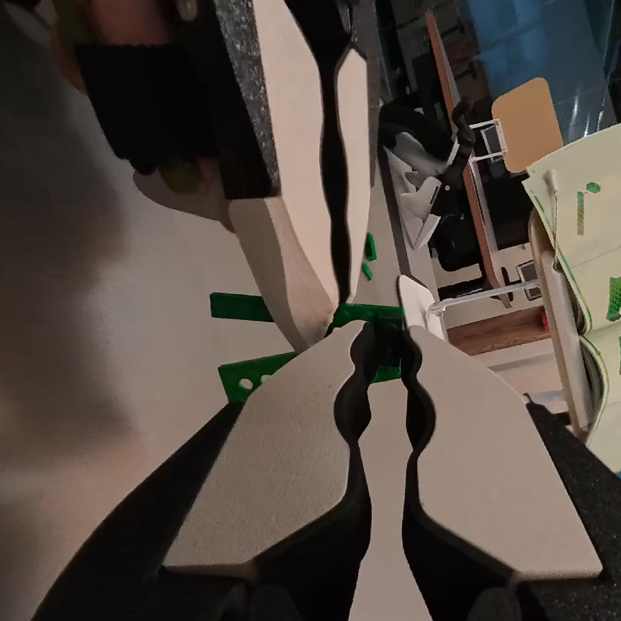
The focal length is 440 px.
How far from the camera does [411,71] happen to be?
15.907ft

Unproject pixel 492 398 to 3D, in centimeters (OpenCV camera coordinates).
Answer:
(4.1, 1.9, 8.9)

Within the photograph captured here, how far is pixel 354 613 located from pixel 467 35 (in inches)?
211.14

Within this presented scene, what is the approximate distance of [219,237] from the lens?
0.233m

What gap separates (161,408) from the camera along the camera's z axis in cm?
17.1

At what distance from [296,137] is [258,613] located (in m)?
0.102

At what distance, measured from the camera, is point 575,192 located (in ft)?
1.319

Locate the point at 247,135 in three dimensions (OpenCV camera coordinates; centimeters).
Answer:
(-1.2, -3.7, 10.3)

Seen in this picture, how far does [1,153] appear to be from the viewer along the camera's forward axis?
15.4 cm

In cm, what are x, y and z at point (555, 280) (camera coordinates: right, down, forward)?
(24.8, -3.0, 40.8)

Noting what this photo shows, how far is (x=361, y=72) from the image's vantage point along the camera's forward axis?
5.90 inches

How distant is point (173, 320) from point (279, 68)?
0.111 meters

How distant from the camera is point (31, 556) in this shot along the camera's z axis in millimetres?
122

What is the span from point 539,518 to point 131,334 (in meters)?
0.149

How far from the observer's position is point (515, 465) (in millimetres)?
71

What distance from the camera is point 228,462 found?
0.266 feet
